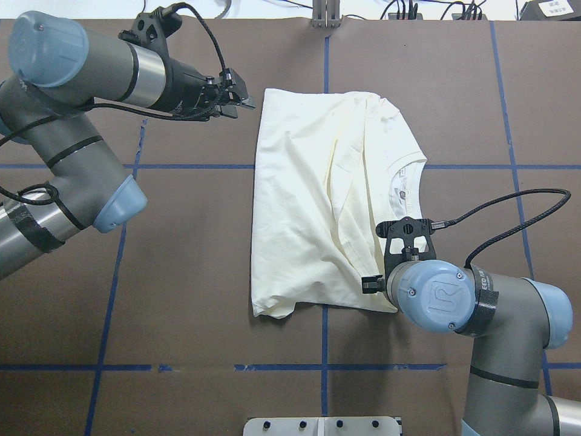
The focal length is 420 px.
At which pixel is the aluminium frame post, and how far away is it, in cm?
(326, 13), 99.2 cm
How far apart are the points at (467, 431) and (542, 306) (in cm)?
16.2
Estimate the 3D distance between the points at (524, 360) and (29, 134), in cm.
63.4
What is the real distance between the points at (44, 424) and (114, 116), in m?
0.613
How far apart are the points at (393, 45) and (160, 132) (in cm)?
57.9
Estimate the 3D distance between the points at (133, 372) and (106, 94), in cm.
49.3
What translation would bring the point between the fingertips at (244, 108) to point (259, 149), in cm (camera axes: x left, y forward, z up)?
0.5, 16.8, -4.3
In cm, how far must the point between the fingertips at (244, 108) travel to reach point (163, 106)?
17.4
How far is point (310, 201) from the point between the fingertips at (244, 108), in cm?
22.6
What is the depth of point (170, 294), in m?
0.797
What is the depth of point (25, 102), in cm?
49.5
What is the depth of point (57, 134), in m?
0.515
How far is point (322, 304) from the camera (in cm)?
79.3
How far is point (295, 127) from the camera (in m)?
0.895
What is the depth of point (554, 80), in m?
0.980
